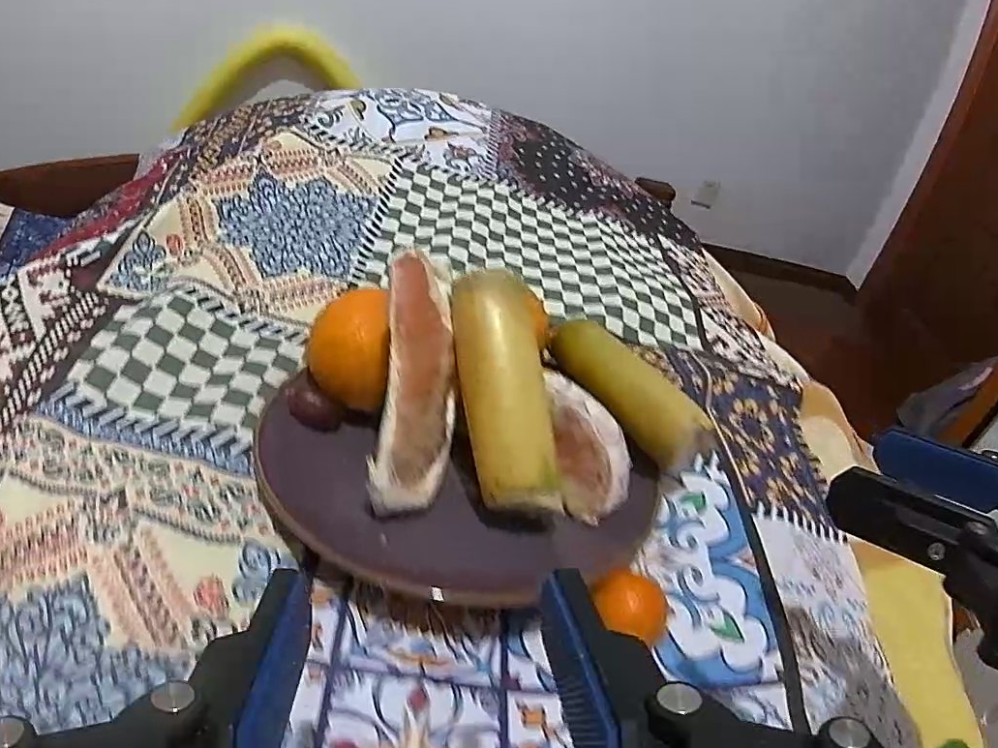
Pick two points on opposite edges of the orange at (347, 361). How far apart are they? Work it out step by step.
Actual span: about 5.8 cm
Opposite edges: (347, 291), (347, 406)
Span in the image = 406 - 291 = 115 px
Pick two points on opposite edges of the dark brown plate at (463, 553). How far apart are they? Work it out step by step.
Actual span: about 16.6 cm
Opposite edges: (256, 474), (641, 544)
Span in the image = sqrt((641 - 256)^2 + (544 - 474)^2) = 391 px
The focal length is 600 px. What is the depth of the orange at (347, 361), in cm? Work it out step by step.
Depth = focal length * actual span / span in the image = 600 * 5.8 / 115 = 30.3 cm
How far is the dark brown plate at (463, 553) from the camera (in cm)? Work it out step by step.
Depth = focal length * actual span / span in the image = 600 * 16.6 / 391 = 25.5 cm
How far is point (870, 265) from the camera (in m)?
1.763
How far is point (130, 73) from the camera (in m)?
1.083
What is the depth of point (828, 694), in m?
0.215
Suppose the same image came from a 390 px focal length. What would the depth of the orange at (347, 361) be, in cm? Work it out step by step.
Depth = focal length * actual span / span in the image = 390 * 5.8 / 115 = 19.7 cm
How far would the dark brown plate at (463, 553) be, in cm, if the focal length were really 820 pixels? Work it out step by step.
Depth = focal length * actual span / span in the image = 820 * 16.6 / 391 = 34.8 cm
